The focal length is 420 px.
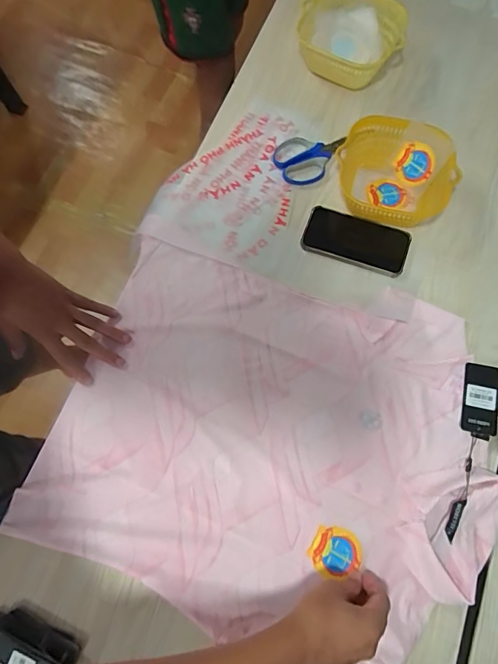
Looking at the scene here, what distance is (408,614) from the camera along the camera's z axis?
19.25 inches

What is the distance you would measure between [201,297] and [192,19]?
81.4 cm

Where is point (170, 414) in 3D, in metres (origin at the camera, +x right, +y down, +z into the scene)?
(-0.108, 0.117, 0.580)

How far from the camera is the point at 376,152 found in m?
0.70

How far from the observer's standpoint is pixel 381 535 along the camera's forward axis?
0.52m

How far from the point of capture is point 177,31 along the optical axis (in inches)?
43.21

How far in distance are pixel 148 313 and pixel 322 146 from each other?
1.349 ft

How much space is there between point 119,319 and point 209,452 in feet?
0.79

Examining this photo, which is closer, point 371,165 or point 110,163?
point 371,165

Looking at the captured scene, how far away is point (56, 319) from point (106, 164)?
126.6 cm

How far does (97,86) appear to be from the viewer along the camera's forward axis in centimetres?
175.7

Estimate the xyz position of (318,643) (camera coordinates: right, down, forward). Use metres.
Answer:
(0.069, 0.308, 0.392)

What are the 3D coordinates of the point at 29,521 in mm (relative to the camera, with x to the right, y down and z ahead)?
(-281, 245, 535)

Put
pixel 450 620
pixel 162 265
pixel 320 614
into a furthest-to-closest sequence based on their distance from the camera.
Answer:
pixel 162 265
pixel 450 620
pixel 320 614

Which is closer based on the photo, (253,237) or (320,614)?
(320,614)

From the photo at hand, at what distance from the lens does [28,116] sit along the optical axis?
67.79 inches

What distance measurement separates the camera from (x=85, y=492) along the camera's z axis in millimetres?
548

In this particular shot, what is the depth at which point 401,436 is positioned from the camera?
561 millimetres

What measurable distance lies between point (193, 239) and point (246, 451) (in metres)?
0.34

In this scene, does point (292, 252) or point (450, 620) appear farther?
point (292, 252)

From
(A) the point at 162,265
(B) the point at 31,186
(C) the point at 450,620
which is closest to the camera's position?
(C) the point at 450,620

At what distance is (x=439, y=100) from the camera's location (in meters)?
0.76

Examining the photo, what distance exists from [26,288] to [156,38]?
74.21 inches
